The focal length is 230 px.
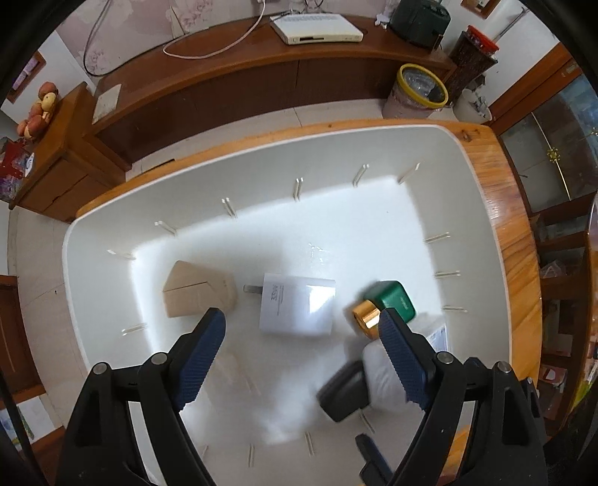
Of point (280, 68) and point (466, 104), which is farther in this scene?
point (466, 104)

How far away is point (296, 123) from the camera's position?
93.3 cm

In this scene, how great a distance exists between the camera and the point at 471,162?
0.785 ft

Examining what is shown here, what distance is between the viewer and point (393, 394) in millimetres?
140

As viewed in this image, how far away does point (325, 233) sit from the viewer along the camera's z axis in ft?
0.663

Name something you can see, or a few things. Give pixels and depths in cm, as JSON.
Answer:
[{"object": "white rectangular charger", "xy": [298, 308], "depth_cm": 16.6}, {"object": "white plastic bin", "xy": [462, 209], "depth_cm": 15.4}]

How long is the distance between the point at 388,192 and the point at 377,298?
11.1cm

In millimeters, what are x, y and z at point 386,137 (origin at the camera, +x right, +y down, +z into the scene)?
(61, -80, 141)

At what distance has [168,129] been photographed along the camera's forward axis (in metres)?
0.755

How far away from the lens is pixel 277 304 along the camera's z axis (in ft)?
0.541

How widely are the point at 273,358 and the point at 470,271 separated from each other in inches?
7.51

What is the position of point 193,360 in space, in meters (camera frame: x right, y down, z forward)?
(-0.040, 0.041, 0.073)

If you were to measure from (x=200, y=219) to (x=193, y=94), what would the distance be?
2.487 ft

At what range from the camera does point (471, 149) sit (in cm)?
24.3

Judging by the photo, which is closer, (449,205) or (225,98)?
(449,205)

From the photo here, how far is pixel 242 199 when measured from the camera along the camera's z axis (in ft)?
0.574

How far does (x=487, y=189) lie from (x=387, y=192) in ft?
0.604

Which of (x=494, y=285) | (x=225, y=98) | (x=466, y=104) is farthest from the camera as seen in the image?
(x=466, y=104)
